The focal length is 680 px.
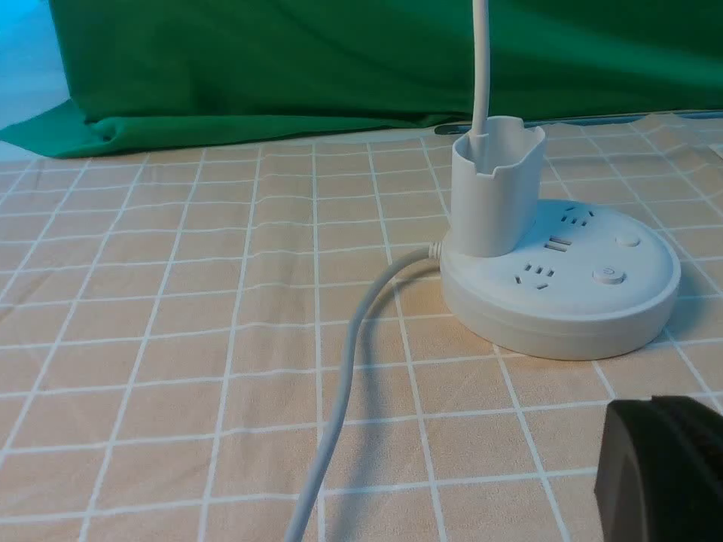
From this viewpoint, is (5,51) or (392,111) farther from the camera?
(5,51)

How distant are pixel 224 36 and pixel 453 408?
16.51 inches

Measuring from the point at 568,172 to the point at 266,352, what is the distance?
0.961ft

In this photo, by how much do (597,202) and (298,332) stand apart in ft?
0.807

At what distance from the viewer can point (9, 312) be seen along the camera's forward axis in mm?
418

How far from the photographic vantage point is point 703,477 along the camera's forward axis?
0.298ft

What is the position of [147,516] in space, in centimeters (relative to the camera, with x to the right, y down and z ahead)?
(-8.9, 10.2, 28.8)

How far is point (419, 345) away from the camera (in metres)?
0.367

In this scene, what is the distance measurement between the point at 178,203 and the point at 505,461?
0.332m

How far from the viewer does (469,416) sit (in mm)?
321

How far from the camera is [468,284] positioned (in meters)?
0.367

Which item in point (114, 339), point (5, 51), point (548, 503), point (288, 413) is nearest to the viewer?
point (548, 503)

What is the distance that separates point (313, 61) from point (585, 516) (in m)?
0.460

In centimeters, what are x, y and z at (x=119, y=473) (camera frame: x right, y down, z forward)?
(-10.7, 9.0, 30.8)

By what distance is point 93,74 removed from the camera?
63.5cm

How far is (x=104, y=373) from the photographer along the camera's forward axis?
365 mm

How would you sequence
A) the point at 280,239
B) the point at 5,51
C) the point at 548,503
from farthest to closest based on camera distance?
the point at 5,51
the point at 280,239
the point at 548,503

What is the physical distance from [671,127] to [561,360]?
338 millimetres

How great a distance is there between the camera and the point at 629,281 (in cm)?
35.4

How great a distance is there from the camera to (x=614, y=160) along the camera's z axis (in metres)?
0.542

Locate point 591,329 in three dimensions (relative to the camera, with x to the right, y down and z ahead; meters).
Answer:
(0.116, 0.029, 0.337)

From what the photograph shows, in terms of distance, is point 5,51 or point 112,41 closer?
point 112,41

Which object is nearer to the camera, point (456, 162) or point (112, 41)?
point (456, 162)
